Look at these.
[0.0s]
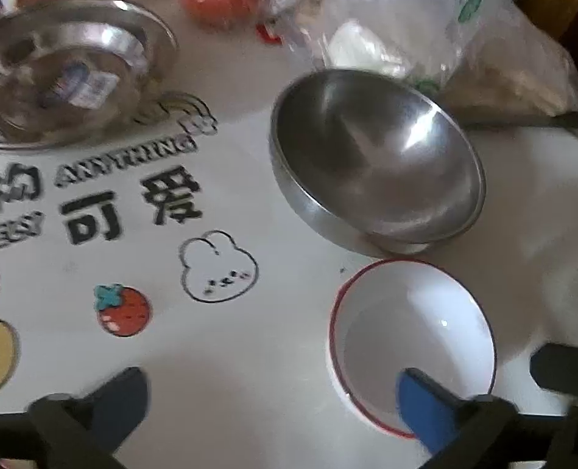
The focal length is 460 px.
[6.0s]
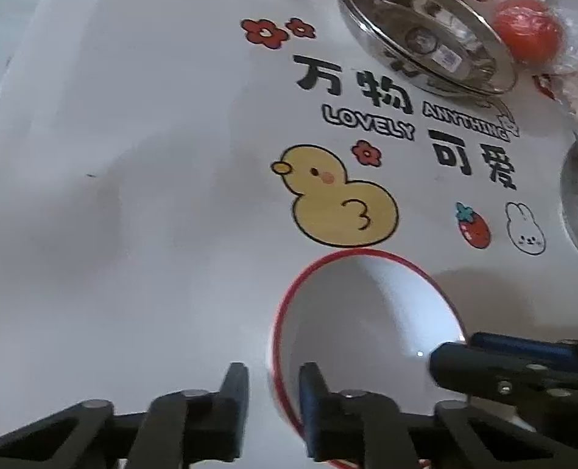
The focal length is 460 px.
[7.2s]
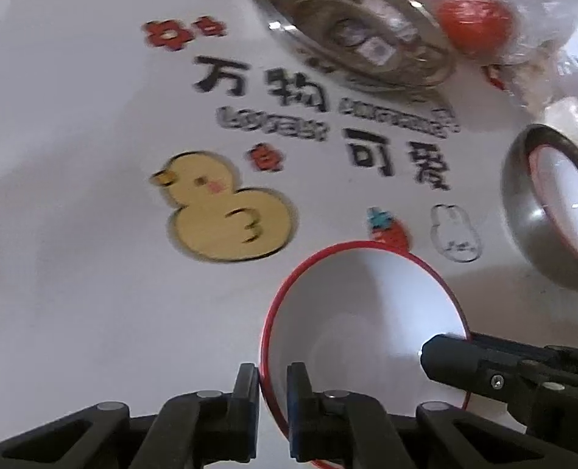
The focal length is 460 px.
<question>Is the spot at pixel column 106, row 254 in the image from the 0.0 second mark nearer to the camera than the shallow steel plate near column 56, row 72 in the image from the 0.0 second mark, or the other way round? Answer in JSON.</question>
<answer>{"estimate": "spot at pixel column 106, row 254 in the image from the 0.0 second mark"}</answer>
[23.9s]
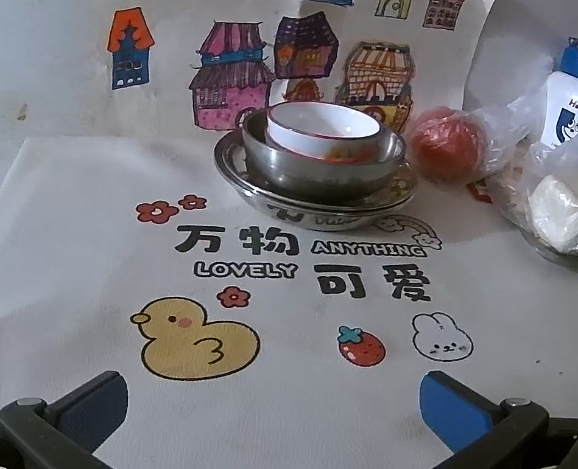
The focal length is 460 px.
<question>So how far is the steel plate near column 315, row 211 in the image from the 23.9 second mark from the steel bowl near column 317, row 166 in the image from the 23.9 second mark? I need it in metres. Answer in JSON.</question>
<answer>{"estimate_m": 0.031}</answer>
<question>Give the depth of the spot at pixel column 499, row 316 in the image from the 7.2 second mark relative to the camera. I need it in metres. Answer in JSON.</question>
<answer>{"estimate_m": 0.256}</answer>
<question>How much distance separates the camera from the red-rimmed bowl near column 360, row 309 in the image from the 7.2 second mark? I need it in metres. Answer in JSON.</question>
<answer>{"estimate_m": 0.177}</answer>
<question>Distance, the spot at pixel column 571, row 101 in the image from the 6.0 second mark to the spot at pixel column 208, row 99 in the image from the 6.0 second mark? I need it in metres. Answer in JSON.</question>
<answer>{"estimate_m": 0.349}</answer>
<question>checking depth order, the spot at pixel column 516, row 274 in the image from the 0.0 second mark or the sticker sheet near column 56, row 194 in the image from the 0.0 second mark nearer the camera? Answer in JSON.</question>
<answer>{"estimate": "sticker sheet near column 56, row 194 in the image from the 0.0 second mark"}</answer>
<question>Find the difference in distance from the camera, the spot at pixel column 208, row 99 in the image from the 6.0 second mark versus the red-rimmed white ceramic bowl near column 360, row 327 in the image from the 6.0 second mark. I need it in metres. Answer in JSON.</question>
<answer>{"estimate_m": 0.055}</answer>
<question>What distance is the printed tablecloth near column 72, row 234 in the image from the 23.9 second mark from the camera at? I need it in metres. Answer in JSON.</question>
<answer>{"estimate_m": 0.293}</answer>
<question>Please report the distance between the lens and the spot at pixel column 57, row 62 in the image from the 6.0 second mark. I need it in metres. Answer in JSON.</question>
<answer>{"estimate_m": 0.211}</answer>
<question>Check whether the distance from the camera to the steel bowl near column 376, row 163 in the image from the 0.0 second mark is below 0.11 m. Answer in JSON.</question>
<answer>{"estimate": false}</answer>
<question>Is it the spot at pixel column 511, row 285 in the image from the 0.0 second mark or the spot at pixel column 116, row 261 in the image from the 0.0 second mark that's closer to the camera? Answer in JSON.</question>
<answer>{"estimate": "spot at pixel column 116, row 261 in the image from the 0.0 second mark"}</answer>
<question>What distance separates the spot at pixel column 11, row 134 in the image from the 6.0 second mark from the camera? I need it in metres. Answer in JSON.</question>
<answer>{"estimate_m": 0.183}</answer>
